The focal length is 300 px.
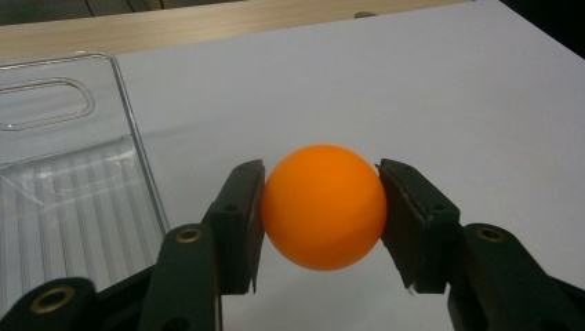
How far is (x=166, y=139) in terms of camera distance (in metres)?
0.236

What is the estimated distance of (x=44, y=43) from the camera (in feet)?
0.970

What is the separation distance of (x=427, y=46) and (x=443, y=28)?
6.6 centimetres

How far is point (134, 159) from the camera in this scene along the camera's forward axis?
22.1 centimetres

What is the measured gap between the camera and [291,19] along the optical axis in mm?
394

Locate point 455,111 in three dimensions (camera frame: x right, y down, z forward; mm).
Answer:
(174, -58, 317)

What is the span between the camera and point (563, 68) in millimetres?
408

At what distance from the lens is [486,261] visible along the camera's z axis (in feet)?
0.188

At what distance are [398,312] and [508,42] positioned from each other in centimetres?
43.2

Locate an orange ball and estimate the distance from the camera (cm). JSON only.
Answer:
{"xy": [323, 207], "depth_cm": 7.3}

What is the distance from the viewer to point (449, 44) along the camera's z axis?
0.392 metres

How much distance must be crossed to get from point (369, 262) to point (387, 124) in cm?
13.9

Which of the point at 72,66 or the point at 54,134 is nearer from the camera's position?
the point at 54,134

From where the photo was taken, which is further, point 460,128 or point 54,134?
point 460,128

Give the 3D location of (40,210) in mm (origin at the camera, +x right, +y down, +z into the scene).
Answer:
(-161, 28, 189)

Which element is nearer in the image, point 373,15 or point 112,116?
point 112,116

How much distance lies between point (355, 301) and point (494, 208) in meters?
0.153

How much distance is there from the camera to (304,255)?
0.080 metres
